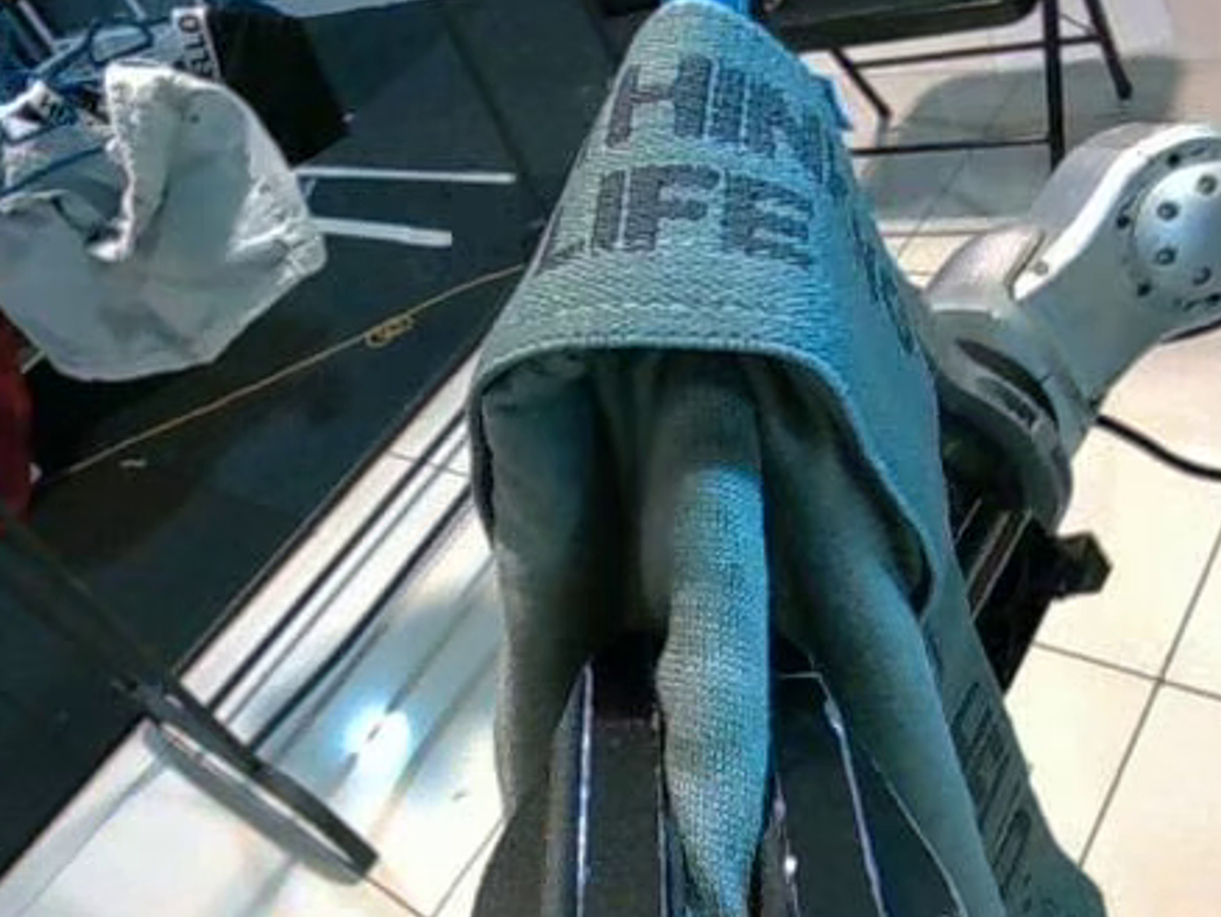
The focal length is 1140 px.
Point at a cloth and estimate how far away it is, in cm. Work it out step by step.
Pixel: (135, 235)
Endpoints: (46, 130), (225, 343)
Size in pixels = √((225 - 46)² + (343 - 130)²) = 278 px
True size ≈ 25.1 cm
Depth = focal length × true size / size in pixels = 1140 × 25.1 / 278 = 102.9 cm
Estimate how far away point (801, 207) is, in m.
0.103
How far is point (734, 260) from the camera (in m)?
0.101
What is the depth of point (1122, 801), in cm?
104.8
